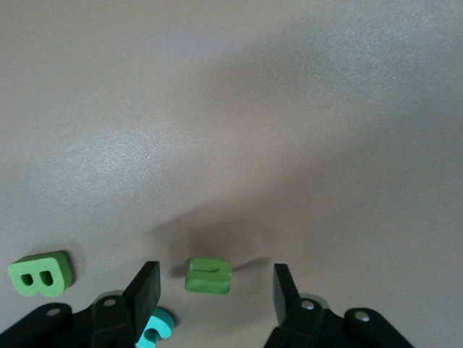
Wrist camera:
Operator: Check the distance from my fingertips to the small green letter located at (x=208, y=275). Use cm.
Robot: 1.5 cm
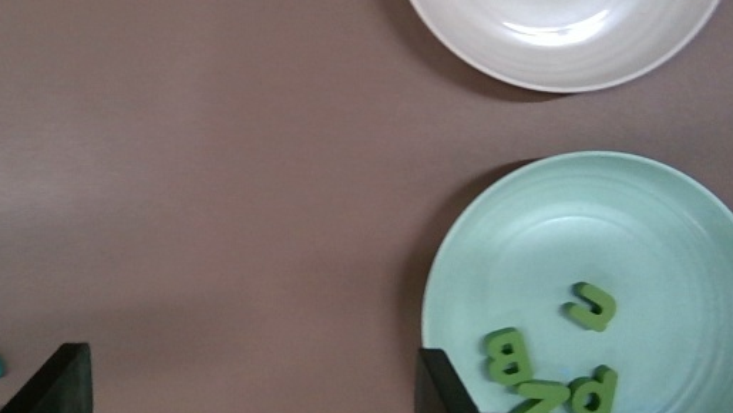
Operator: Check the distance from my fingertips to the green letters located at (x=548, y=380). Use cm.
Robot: 24.5 cm
